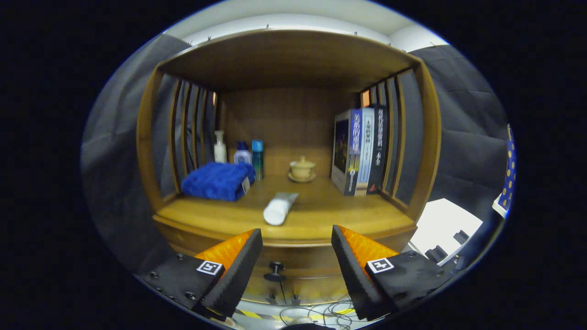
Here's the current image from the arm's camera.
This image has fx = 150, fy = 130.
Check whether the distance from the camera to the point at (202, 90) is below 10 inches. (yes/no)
No
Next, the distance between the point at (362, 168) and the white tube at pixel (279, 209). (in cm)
24.9 centimetres
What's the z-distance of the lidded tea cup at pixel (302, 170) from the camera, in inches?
19.5 inches
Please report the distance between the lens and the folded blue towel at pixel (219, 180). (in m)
0.343 metres
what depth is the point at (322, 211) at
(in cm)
31.0 centimetres
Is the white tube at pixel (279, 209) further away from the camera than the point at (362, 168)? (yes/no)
No
